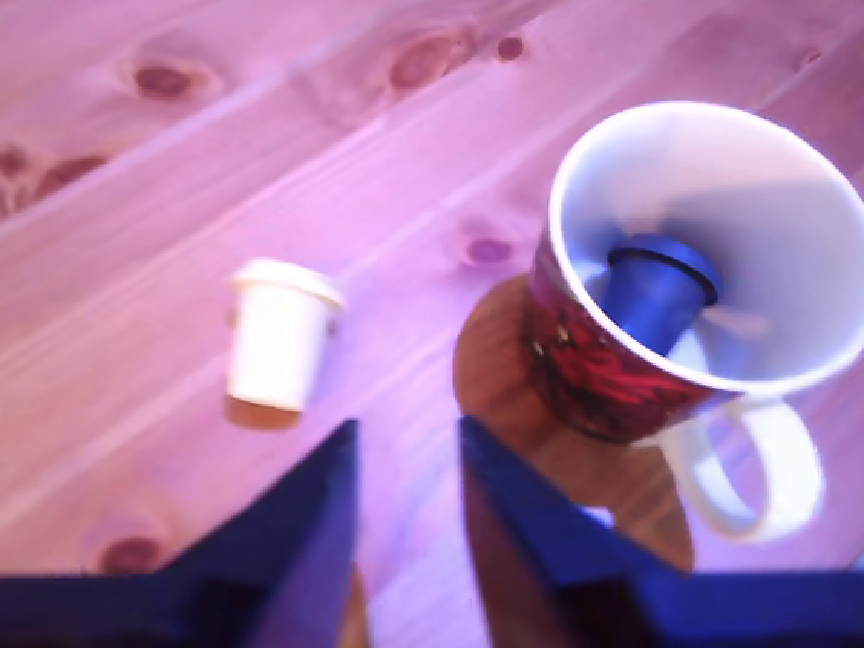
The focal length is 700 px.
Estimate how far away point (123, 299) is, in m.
0.250
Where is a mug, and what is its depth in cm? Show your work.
Location: (713, 176)
Edges: (658, 443), (750, 113)
Span in pixels = sqrt((750 - 658)**2 + (443 - 113)**2) = 343 px
Actual span ~ 10.3 cm
Depth = focal length * actual span / span in pixels = 700 * 10.3 / 343 = 21.0 cm
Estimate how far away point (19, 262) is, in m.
0.255
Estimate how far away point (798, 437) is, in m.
0.164
